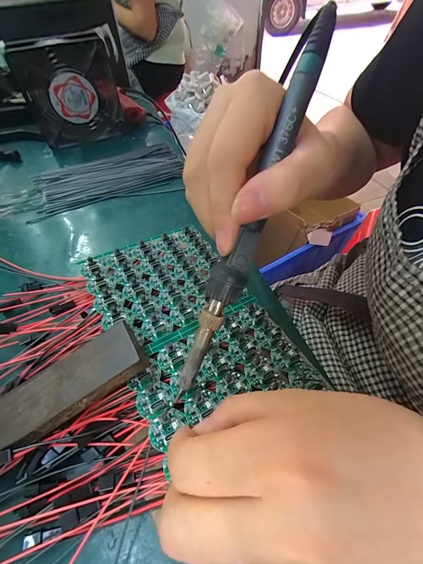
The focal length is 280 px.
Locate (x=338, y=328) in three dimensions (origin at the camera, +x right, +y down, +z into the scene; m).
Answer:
(0.143, 0.053, 0.314)

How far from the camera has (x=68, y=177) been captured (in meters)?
0.358

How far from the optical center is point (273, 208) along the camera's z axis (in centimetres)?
12.3

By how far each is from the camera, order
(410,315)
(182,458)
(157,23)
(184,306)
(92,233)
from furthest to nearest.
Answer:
(157,23), (92,233), (184,306), (410,315), (182,458)

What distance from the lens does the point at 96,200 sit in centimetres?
33.7

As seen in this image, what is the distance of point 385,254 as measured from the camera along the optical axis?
0.602ft

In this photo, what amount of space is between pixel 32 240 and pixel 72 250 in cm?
4.8

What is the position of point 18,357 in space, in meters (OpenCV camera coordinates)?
(-0.136, 0.053, 0.196)

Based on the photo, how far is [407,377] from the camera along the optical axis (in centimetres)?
18.3

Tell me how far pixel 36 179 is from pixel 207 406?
35.4 cm

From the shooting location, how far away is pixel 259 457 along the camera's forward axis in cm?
8.8

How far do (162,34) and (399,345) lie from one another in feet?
4.946

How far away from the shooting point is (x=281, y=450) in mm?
87

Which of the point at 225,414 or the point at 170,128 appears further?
the point at 170,128

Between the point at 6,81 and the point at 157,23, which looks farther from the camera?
the point at 157,23

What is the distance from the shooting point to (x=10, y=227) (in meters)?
0.308

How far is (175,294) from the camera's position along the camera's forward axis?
21.6 cm

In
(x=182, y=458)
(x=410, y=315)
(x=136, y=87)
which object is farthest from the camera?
(x=136, y=87)

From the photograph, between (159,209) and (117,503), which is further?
(159,209)

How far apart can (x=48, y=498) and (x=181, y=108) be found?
1.263m

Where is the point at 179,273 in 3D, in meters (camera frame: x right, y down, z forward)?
(-0.026, -0.007, 0.230)

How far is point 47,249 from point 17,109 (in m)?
0.316

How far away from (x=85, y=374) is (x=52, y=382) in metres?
0.020
